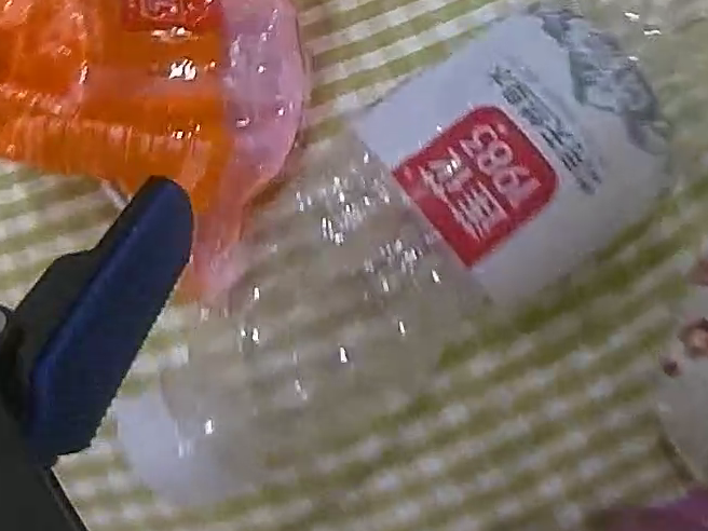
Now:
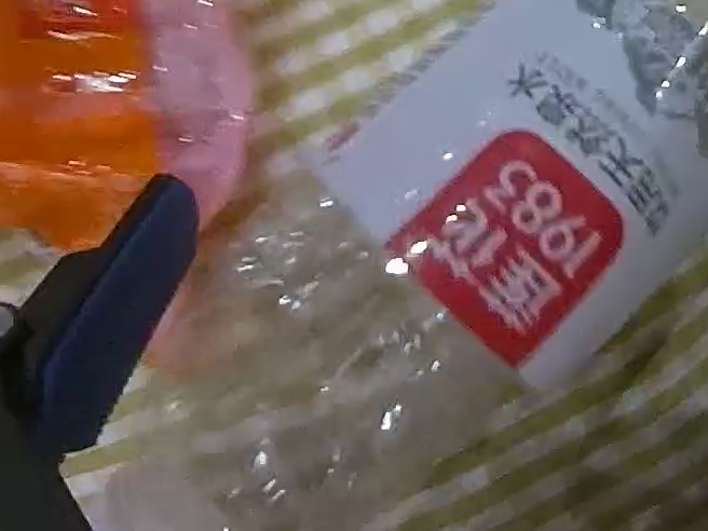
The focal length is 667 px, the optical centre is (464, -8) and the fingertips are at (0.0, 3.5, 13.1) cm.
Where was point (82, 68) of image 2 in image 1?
[172, 58]
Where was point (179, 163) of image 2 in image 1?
[242, 140]
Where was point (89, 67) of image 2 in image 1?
[178, 57]
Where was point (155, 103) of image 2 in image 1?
[229, 90]
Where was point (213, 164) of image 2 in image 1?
[267, 144]
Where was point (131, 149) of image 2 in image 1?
[207, 124]
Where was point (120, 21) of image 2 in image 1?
[206, 24]
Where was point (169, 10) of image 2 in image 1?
[246, 19]
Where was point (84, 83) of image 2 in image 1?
[173, 70]
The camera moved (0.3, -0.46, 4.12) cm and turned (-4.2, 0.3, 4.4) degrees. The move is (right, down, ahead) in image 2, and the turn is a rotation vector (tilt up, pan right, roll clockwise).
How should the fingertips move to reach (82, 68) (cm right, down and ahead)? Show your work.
Match in image 1: (172, 58)
Lens distortion: too large to triangulate
Depth ≈ 12.0 cm
Right of the camera ≈ -7.8 cm
Down from the camera ≈ 1.6 cm
Offset = (right, down, depth) - fingertips = (-7.8, 1.6, 12.0) - (0.0, 3.5, 13.1) = (-7.8, -1.9, -1.1) cm
Between the fingers? no
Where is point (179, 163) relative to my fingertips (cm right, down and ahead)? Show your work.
Match in image 1: (242, 140)
Lens distortion: too large to triangulate
Depth ≈ 12.5 cm
Right of the camera ≈ -5.9 cm
Down from the camera ≈ 3.5 cm
Offset = (right, down, depth) - fingertips = (-5.9, 3.5, 12.5) - (0.0, 3.5, 13.1) = (-5.9, 0.0, -0.6) cm
Between the fingers? no
